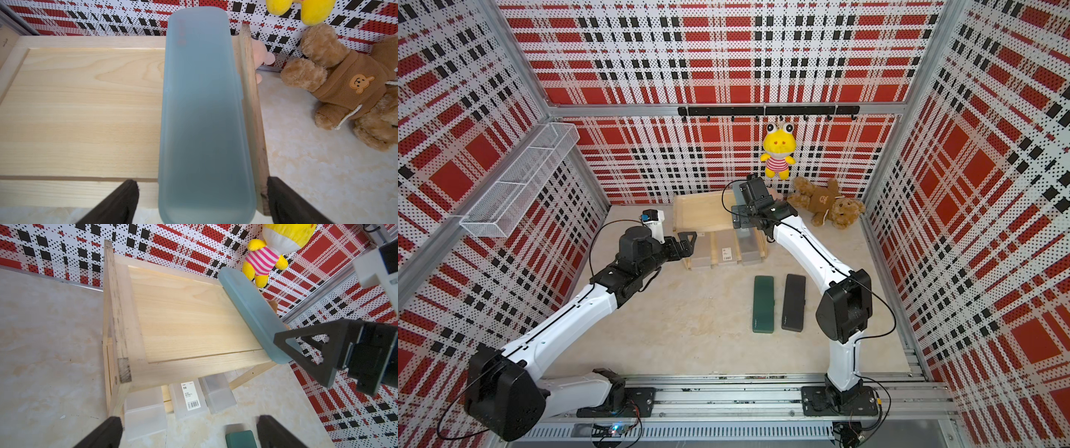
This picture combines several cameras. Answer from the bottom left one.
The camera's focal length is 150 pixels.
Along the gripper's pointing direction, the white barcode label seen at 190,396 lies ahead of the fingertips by 176 mm.
